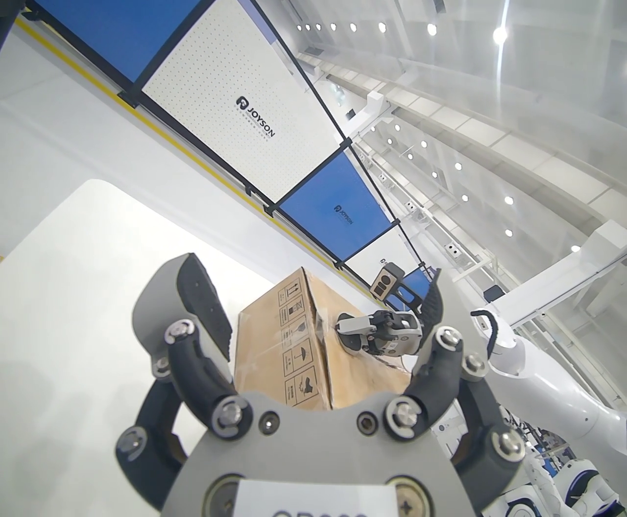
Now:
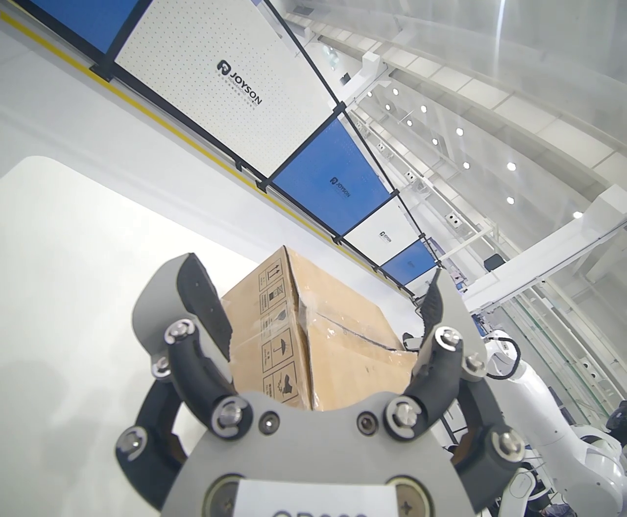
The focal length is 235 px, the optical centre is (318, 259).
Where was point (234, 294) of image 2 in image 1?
[255, 309]
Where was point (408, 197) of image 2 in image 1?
[409, 226]
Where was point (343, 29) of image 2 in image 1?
[350, 69]
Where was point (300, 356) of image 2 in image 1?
[319, 362]
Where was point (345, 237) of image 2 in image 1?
[346, 262]
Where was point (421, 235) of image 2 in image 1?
[421, 263]
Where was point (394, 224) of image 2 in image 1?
[395, 252]
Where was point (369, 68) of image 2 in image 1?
[373, 105]
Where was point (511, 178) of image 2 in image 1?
[509, 212]
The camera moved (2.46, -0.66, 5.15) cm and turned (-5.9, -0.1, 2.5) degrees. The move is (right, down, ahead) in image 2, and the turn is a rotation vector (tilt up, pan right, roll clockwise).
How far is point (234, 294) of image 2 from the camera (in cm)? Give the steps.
Match in image 1: (255, 309)
Lens distortion: small
Corrected for the turn = (255, 309) rotated by (5.9, 0.1, -2.5) degrees = (258, 287)
Disparity in x = 258 - 234 = 24 px
Pixels from centre = 258 - 318 = -60 px
Depth = (focal length · move right - pixels from centre · move ahead) / disparity = (235 · 2.46 - (-60) · 5.15) / 24 = (578.1 - (-309)) / 24 = 887.1 / 24 = 37.0 cm
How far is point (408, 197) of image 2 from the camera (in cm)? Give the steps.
Match in image 1: (409, 226)
Lens distortion: small
Corrected for the turn = (409, 226) rotated by (5.9, 0.1, -2.5) degrees = (409, 197)
Disparity in x = 409 - 408 = 1 px, too small to triangulate
Depth by eye ≈ 795.0 cm
